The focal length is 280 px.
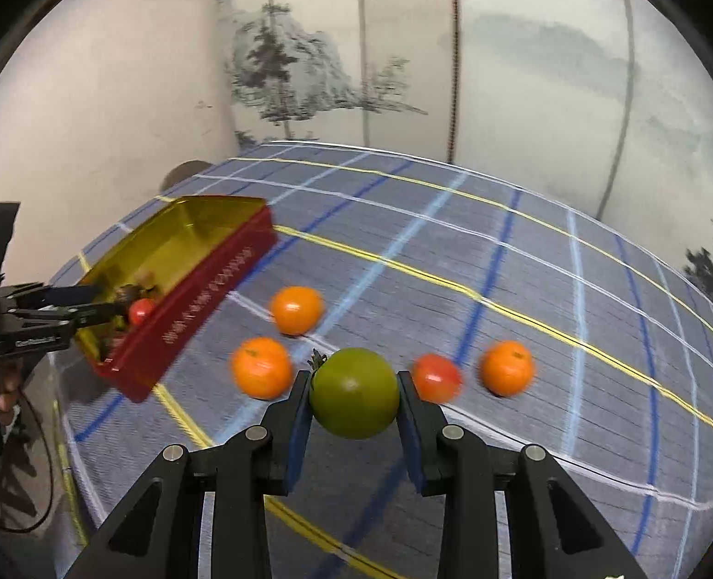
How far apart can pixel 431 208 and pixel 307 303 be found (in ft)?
0.785

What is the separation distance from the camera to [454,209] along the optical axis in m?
0.356

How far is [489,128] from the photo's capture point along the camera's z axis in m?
0.654

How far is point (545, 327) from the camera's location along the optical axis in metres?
0.206

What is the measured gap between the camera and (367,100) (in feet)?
3.232

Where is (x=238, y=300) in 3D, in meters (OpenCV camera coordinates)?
(-0.109, 0.009, 0.245)

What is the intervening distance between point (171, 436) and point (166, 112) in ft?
5.976

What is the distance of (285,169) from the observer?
500 mm

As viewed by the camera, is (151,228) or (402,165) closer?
(151,228)

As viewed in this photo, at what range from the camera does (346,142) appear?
47.14 inches

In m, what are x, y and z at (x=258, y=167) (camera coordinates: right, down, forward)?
(-0.204, -0.261, 0.534)

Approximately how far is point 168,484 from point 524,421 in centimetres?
19.6

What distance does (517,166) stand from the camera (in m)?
0.674

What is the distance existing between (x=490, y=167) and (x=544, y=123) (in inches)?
9.05

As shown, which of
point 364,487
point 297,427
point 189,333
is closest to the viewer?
point 297,427

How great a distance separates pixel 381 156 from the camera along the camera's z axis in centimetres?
53.7

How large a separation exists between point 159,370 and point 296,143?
659 mm

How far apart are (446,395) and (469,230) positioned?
0.753ft

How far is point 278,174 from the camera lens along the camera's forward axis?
48.5cm

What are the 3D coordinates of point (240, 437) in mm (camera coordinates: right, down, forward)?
(-34, 43, 69)

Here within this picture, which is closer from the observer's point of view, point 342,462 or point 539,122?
point 342,462

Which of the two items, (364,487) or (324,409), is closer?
(324,409)

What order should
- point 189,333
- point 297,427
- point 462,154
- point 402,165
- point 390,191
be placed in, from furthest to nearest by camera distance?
1. point 462,154
2. point 402,165
3. point 390,191
4. point 189,333
5. point 297,427
